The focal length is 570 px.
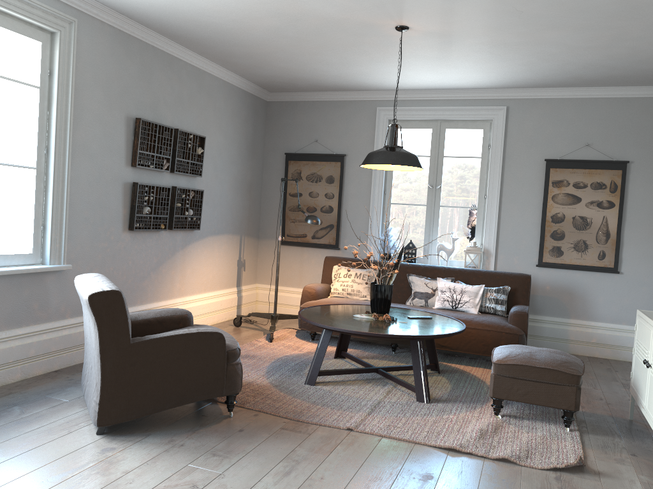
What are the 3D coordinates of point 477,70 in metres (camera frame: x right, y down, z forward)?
(1.44, -1.62, 5.38)

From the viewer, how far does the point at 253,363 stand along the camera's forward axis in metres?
4.61

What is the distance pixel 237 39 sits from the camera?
4894mm

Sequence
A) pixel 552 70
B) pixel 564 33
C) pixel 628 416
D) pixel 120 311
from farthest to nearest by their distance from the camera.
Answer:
pixel 552 70 → pixel 564 33 → pixel 628 416 → pixel 120 311

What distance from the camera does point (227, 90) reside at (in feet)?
20.3

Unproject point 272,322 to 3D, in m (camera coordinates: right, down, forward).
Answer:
(-0.54, 0.82, 5.70)

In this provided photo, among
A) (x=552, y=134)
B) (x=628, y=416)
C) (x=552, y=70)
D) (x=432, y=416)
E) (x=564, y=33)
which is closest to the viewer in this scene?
(x=432, y=416)

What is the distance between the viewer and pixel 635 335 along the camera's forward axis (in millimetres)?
3853

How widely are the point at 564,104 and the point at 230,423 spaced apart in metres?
4.69

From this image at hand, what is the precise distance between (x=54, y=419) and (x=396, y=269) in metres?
2.52

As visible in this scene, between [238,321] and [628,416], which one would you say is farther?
[238,321]

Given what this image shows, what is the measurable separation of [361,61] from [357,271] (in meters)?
2.09

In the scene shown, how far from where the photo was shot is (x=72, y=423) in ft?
10.4

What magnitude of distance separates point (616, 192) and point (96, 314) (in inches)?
198

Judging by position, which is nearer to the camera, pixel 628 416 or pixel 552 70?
pixel 628 416

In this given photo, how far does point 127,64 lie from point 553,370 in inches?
156

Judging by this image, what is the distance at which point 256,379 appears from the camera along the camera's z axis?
417cm

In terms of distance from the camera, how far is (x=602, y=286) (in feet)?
19.0

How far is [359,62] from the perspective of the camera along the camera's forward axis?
5.38 m

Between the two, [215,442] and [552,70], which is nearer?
[215,442]

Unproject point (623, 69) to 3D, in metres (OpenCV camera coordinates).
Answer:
(2.65, -1.53, 5.05)

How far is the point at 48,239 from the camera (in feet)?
13.3

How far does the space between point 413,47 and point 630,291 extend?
3294mm
